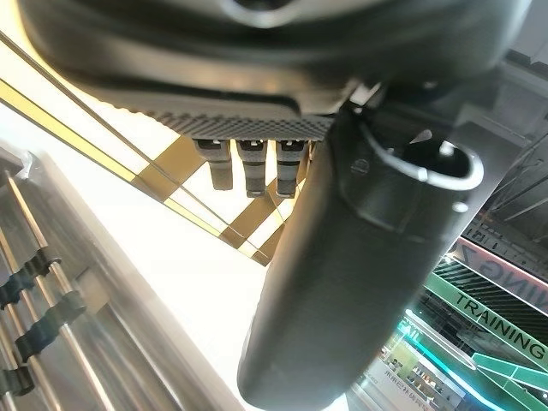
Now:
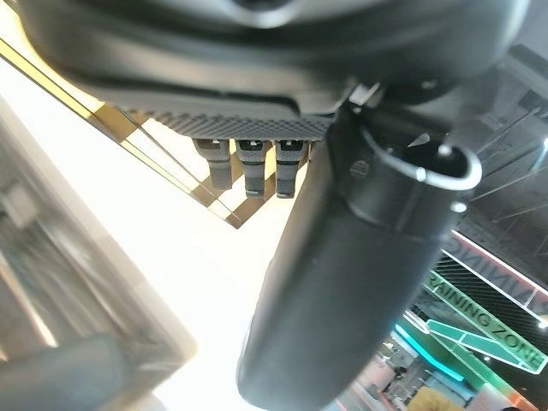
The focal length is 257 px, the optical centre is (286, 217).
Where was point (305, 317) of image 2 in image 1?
moved
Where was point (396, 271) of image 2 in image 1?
on the gripper
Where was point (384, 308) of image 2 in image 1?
on the gripper
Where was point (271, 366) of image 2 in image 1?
moved
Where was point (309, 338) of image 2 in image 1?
moved
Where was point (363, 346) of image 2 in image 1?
on the gripper
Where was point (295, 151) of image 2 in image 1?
on the gripper
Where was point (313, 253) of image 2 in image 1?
on the gripper
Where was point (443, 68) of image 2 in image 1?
on the gripper
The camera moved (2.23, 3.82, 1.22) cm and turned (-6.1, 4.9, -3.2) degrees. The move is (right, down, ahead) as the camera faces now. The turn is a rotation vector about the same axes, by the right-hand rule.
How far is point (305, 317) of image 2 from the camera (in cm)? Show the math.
In image 1: it moved, so can't triangulate
Estimated depth: about 7.2 cm
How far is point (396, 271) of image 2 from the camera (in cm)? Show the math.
In image 1: it moves with the camera, so can't triangulate
Estimated depth: about 6.2 cm
